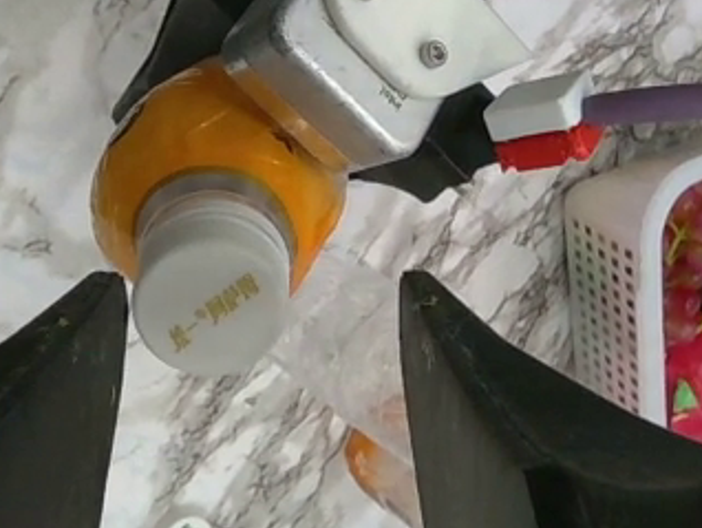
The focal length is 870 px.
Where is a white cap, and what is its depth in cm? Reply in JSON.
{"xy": [213, 257], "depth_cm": 15.9}
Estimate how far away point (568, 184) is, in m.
0.563
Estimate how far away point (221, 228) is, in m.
0.161
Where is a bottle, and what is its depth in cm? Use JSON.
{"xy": [217, 208], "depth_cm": 16.8}
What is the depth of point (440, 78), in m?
0.177
